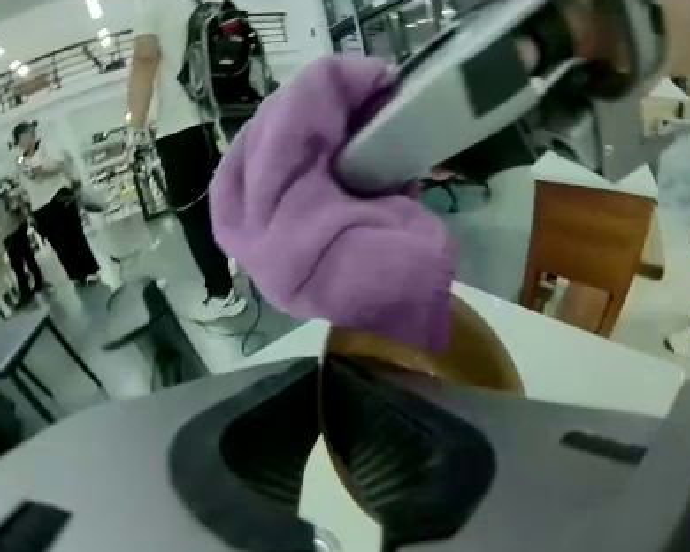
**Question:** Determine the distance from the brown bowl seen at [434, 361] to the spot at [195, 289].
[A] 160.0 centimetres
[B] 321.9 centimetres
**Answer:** [A]

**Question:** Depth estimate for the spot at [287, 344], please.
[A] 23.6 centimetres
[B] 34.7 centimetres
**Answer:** [B]

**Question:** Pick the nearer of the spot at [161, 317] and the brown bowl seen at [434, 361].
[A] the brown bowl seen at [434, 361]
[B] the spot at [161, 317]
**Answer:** [A]

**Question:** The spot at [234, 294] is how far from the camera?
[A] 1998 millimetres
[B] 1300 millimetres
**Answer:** [B]

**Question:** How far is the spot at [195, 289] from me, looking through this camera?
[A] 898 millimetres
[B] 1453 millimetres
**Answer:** [B]

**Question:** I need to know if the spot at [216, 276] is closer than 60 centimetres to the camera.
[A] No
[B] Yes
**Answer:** [A]

